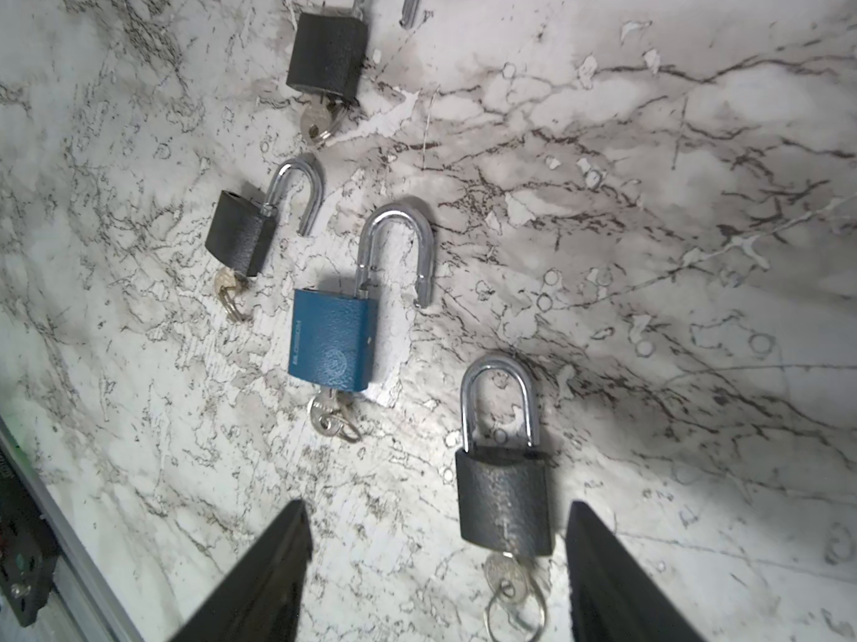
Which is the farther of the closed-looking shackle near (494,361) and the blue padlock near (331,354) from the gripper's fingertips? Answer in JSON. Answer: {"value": "blue padlock"}
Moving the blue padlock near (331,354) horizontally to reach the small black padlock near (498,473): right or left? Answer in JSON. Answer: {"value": "right"}
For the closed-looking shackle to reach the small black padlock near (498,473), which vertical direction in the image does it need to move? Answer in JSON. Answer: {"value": "down"}
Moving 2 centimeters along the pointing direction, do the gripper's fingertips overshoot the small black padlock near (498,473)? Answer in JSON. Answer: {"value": false}
